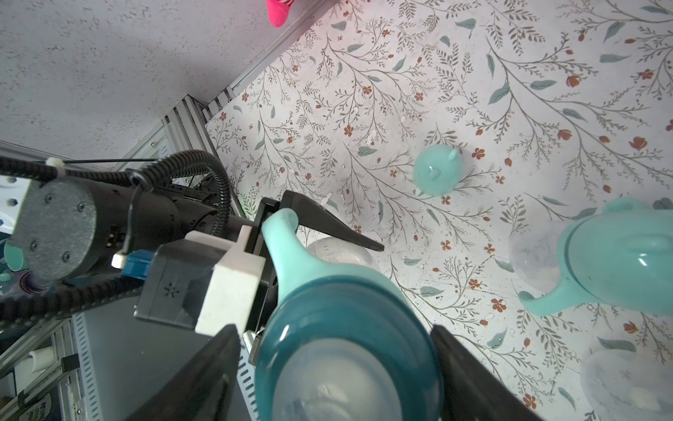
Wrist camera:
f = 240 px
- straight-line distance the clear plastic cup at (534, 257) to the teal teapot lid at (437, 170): 157 millimetres
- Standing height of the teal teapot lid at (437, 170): 54 millimetres
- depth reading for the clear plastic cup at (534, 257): 298 millimetres
